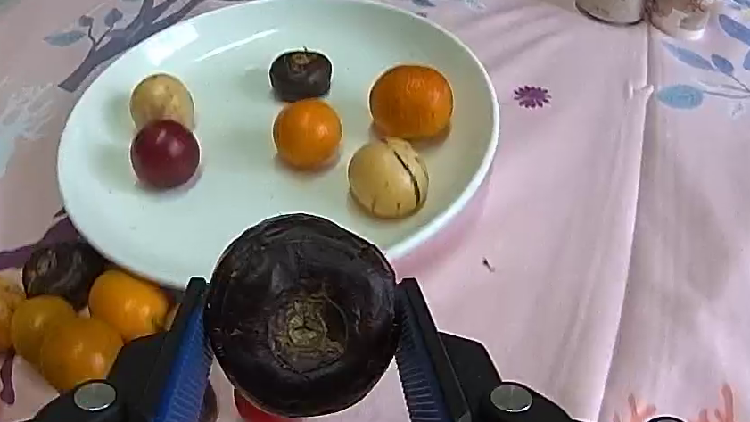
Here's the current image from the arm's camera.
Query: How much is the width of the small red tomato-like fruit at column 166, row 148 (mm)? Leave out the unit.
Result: 39
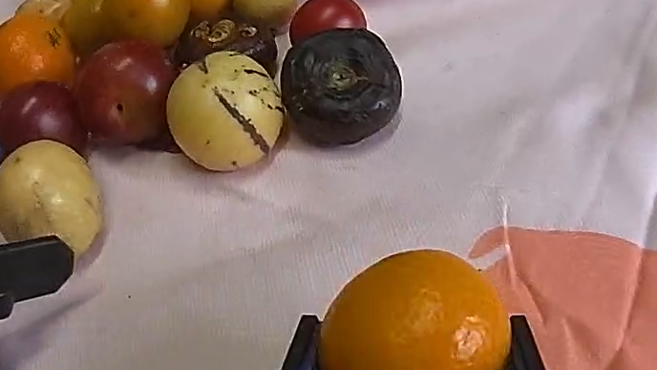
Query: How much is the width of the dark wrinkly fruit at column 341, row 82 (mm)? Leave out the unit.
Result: 40
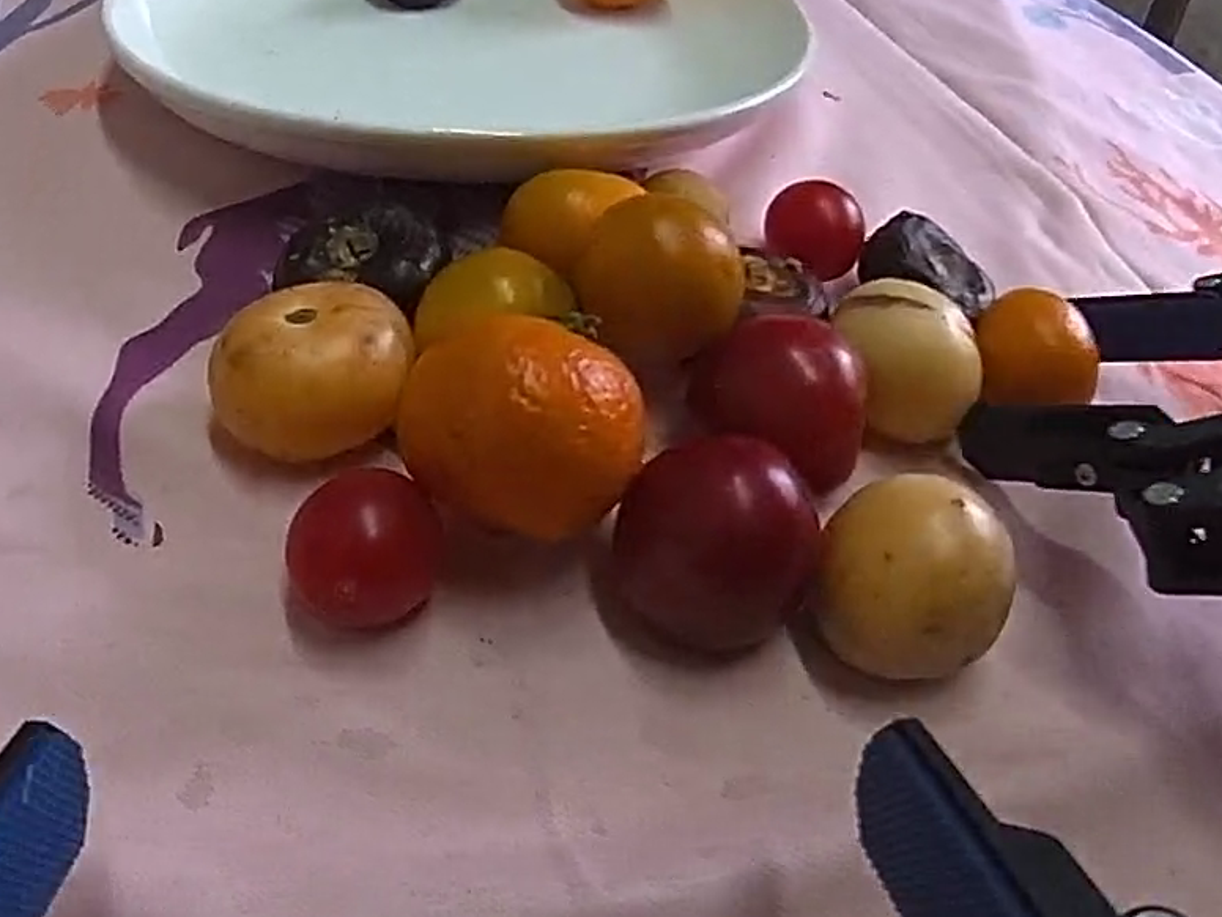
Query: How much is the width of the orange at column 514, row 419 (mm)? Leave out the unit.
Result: 44
